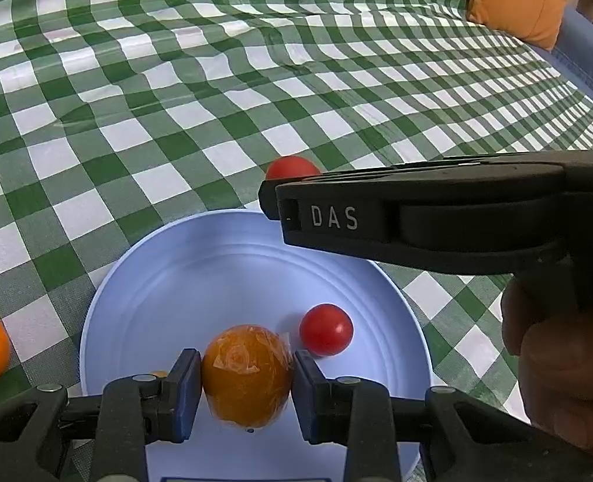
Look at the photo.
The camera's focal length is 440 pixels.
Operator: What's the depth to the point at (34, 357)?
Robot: 20.0 centimetres.
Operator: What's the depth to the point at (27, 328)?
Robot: 20.7 centimetres.
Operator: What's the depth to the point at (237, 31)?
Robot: 44.1 centimetres.
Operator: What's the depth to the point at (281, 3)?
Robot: 54.8 centimetres.
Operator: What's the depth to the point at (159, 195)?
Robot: 28.6 centimetres.
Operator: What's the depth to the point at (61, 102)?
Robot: 31.3 centimetres.
